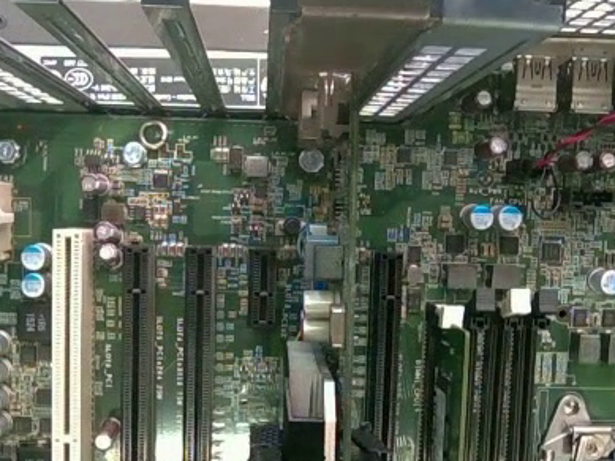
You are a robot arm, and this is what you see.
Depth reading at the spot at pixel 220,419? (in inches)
8.2 in
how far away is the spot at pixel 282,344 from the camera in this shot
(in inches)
8.3 in
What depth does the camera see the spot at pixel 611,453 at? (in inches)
8.5 in
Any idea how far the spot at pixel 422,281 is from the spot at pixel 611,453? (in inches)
3.6 in
